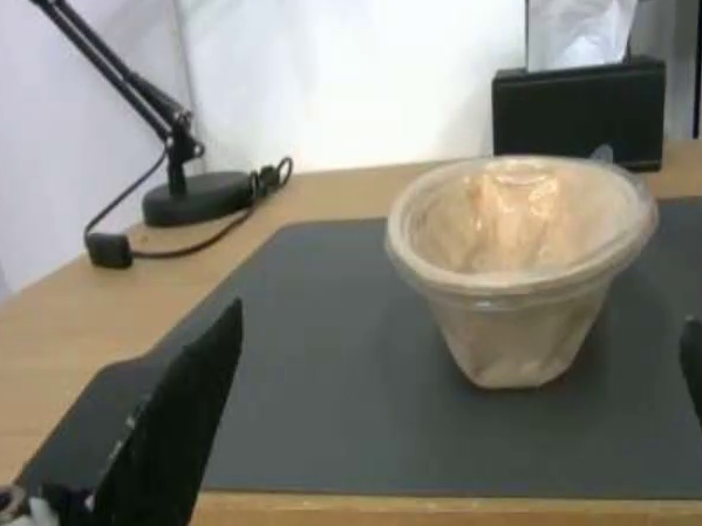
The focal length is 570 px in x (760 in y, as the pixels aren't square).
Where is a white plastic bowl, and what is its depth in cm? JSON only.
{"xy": [516, 246], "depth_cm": 41.0}
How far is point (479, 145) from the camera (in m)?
0.86
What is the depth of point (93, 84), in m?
0.90
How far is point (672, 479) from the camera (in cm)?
25.8
